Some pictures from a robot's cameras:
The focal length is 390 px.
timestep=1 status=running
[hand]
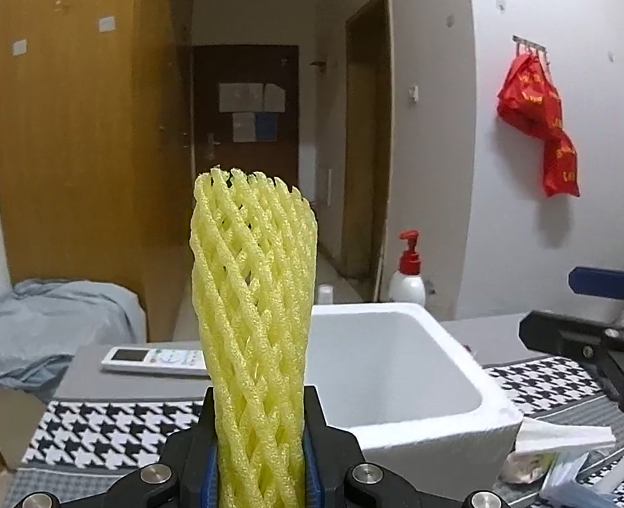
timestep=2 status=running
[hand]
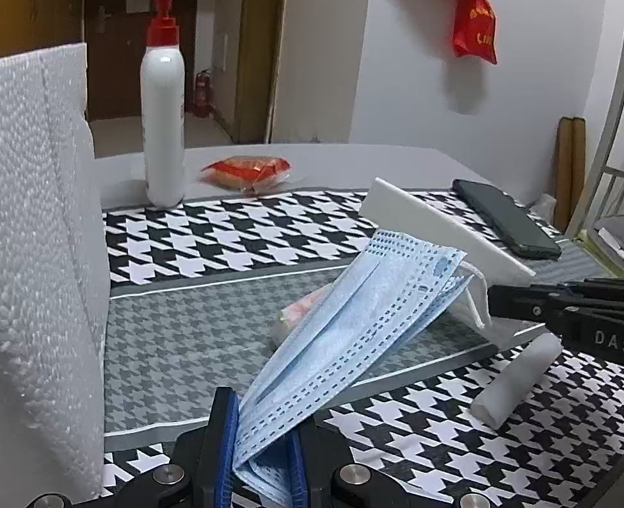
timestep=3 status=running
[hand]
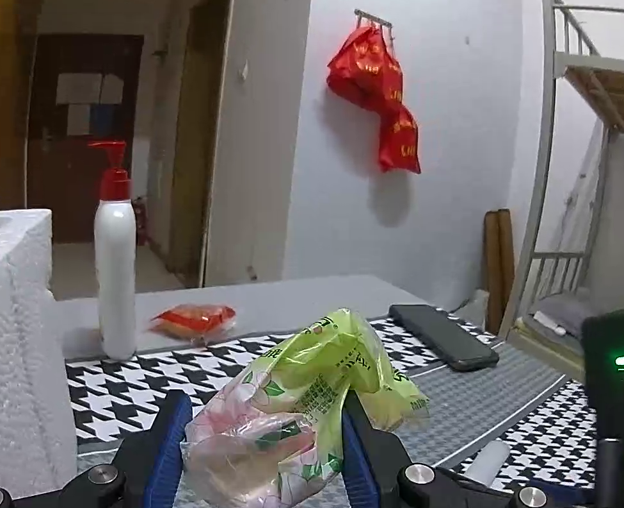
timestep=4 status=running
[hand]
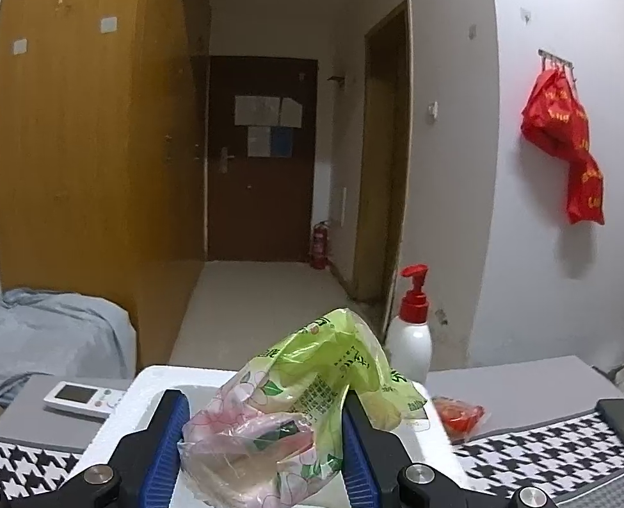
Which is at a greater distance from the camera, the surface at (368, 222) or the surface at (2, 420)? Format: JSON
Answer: {"result": "surface at (368, 222)"}
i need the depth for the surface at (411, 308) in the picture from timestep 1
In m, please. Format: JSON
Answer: {"result_m": 0.35}
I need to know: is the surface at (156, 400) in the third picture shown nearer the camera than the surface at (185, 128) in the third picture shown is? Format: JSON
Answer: {"result": true}
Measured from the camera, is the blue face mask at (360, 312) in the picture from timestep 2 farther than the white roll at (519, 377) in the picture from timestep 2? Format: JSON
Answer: {"result": false}
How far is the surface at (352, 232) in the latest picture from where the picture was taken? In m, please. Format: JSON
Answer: {"result_m": 3.13}
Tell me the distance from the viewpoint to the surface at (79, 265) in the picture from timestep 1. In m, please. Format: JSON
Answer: {"result_m": 1.33}
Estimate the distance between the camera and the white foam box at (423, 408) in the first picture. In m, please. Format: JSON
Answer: {"result_m": 0.29}
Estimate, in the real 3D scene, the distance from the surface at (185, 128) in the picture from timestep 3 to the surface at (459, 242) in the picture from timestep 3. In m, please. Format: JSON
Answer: {"result_m": 1.97}
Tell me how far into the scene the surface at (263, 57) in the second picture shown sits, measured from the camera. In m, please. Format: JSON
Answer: {"result_m": 2.53}
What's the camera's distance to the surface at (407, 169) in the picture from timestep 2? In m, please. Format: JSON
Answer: {"result_m": 0.53}
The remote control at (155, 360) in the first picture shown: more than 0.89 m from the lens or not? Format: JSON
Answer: {"result": false}
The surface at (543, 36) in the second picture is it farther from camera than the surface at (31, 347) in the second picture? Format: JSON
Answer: {"result": true}
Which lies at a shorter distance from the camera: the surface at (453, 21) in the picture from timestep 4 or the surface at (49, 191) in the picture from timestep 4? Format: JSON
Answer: {"result": "surface at (49, 191) in the picture from timestep 4"}
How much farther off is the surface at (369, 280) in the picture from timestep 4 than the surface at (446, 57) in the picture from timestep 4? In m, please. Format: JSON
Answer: {"result_m": 1.39}
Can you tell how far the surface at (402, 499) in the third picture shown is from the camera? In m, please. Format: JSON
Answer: {"result_m": 0.07}
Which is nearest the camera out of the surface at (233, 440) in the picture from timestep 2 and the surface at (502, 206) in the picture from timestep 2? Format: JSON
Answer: {"result": "surface at (233, 440) in the picture from timestep 2"}
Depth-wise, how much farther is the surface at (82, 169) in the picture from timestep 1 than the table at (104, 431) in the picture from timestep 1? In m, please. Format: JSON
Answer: {"result_m": 0.87}
